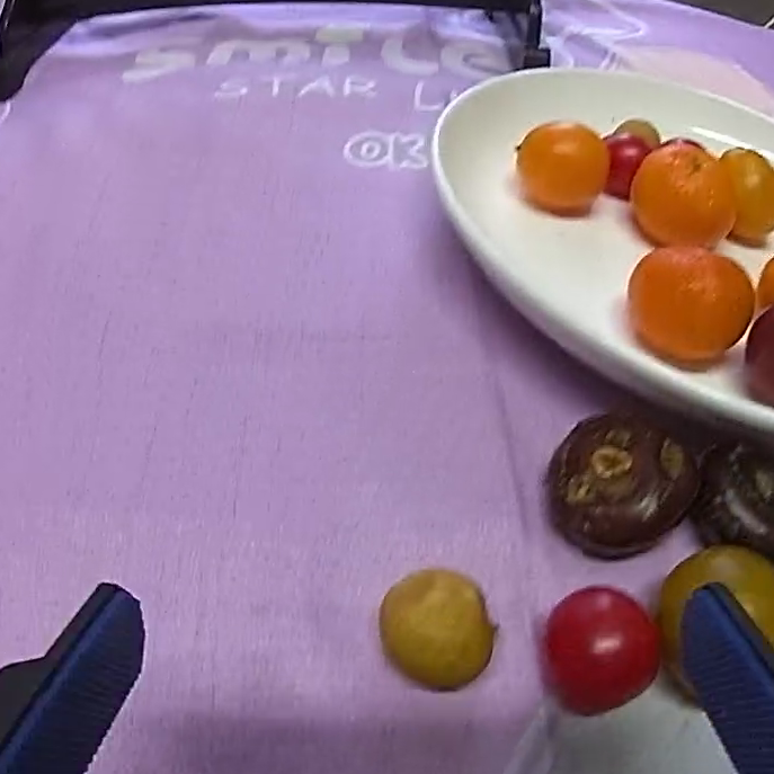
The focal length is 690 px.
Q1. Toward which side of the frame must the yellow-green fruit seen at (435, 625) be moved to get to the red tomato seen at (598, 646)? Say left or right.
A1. right

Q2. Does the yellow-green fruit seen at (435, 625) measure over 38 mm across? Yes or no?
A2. no

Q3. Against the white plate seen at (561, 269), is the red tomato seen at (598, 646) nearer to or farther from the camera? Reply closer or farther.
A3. closer

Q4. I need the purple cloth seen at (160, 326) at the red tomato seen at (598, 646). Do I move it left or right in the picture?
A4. right

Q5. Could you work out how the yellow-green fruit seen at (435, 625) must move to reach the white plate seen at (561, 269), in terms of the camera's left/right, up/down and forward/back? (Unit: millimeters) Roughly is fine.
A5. right: 52, up: 101 and forward: 106

